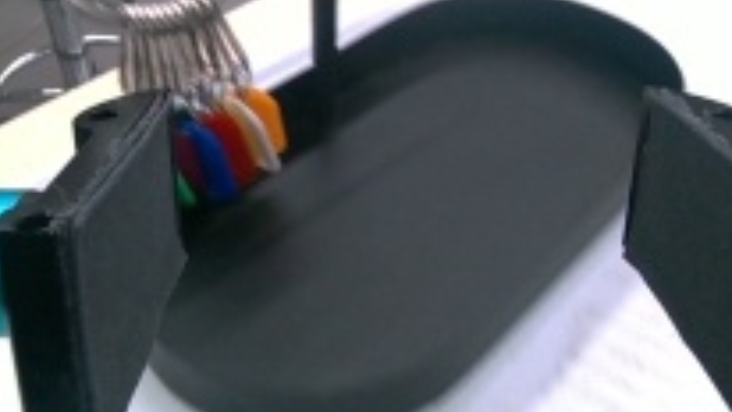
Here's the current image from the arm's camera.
Query: Report the depth value at the point at (403, 65).
Result: 42.6 centimetres.
Query: Report the depth value at the point at (577, 314).
Result: 30.8 centimetres.
Query: Report the depth value at the point at (623, 367).
Result: 29.1 centimetres.
